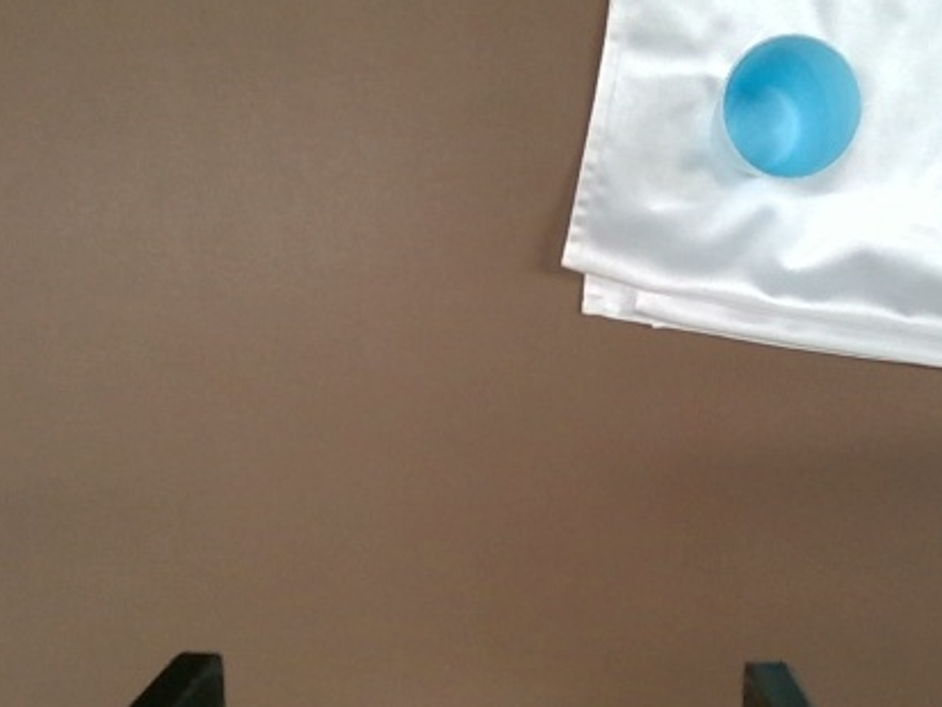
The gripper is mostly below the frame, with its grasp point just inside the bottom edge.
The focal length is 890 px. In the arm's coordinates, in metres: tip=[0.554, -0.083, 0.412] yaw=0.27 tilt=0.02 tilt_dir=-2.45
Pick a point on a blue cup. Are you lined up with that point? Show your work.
Blue cup: pixel (790, 101)
Where the gripper would land: (539, 401)
Gap right in the image ≈ 0.139 m
Gap up in the image ≈ 0.172 m
Image right, in the arm's axes = (cos(yaw), sin(yaw)) = (cos(0.27), sin(0.27)) = (0.964, 0.267)
Image up, in the arm's axes = (-sin(yaw), cos(yaw)) = (-0.267, 0.964)
Move = gap right * image right + gap up * image up = 0.139 * (0.964, 0.267) + 0.172 * (-0.267, 0.964) = (0.088, 0.203) m
Goal = tip + move = (0.554, -0.083) + (0.088, 0.203) = (0.642, 0.120) m
Length of the move = sqrt(0.088^2 + 0.203^2) = 0.221 m
Lined up (within 0.02 m)? 0.221 >= 0.02, so no
